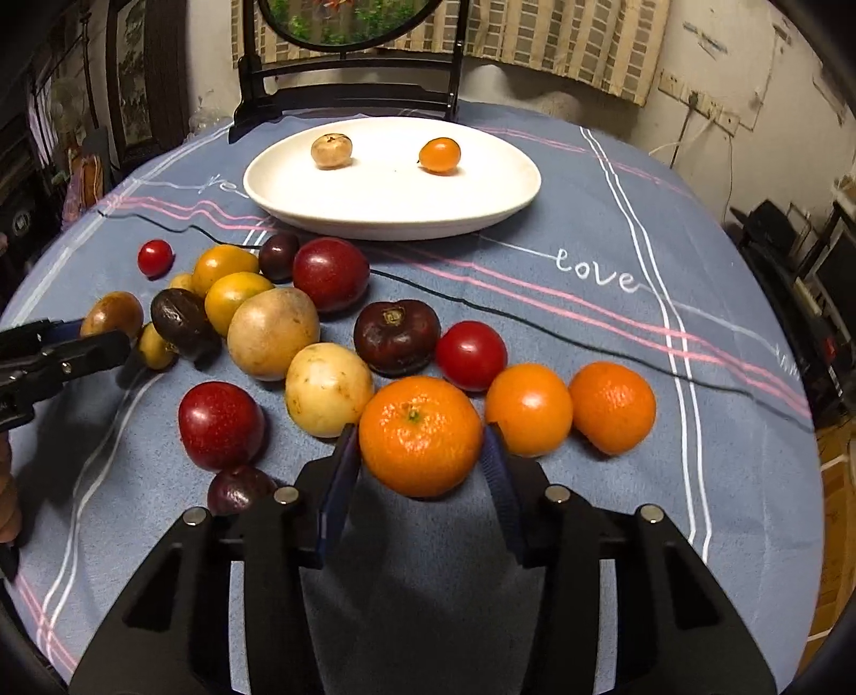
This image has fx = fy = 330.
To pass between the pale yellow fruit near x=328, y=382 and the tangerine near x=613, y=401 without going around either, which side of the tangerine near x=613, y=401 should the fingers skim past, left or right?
left
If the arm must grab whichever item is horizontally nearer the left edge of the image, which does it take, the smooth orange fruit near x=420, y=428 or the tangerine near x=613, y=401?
the smooth orange fruit
